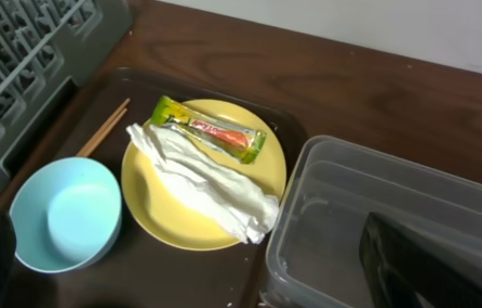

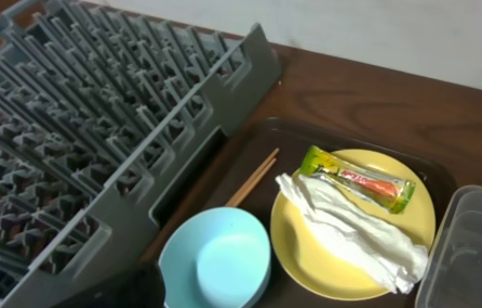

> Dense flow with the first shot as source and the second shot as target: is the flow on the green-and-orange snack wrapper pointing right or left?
right
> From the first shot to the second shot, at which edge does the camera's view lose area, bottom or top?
bottom
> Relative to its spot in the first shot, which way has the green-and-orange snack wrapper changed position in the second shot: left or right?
right
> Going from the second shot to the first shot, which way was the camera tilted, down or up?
down
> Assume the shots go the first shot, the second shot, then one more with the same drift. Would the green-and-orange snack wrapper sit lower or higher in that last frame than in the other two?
lower
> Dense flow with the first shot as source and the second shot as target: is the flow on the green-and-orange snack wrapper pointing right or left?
right
